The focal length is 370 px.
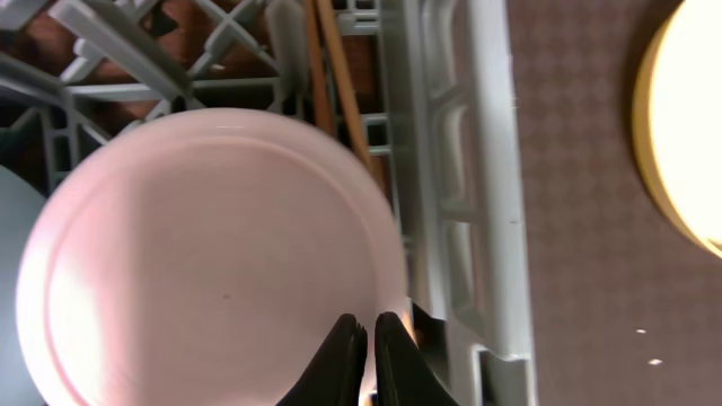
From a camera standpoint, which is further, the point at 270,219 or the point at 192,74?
the point at 192,74

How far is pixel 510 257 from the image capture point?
0.331 feet

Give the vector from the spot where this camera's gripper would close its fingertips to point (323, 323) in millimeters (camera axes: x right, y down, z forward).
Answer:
(-10, -1, 5)

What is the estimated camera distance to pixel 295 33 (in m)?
0.172

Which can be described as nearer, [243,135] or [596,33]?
[243,135]

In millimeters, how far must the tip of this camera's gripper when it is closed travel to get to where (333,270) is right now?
18

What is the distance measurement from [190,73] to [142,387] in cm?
12.9

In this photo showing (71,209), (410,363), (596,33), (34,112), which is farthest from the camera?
(596,33)

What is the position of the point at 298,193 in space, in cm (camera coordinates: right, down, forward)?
(-1.8, -0.3, 9.9)

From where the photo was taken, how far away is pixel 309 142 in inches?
3.84

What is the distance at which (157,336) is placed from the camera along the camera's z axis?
0.305ft

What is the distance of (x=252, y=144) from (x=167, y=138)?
0.021 m

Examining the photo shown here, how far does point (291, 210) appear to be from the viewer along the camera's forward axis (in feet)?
0.324

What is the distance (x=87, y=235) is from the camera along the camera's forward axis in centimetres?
8.9

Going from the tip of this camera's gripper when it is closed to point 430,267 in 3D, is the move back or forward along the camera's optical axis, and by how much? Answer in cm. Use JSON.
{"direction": "forward", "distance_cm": 4.8}

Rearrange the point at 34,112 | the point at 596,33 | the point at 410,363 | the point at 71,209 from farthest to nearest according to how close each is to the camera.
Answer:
the point at 596,33 → the point at 34,112 → the point at 71,209 → the point at 410,363

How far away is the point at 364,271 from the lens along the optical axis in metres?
0.102

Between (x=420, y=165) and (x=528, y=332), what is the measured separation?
0.071 m

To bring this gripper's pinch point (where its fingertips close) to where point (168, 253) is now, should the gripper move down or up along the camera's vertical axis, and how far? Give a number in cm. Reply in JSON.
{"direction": "up", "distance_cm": 2.1}

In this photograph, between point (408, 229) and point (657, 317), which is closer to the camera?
point (408, 229)

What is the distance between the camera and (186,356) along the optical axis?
0.309 ft

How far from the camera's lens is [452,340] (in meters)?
0.136

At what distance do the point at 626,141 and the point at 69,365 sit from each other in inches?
10.65

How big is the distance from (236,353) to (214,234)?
3.2cm

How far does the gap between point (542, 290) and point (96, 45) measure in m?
0.226

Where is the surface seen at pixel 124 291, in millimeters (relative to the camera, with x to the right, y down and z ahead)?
(-60, 22, 92)

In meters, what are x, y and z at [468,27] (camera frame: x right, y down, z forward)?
(0.030, -0.050, 0.104)
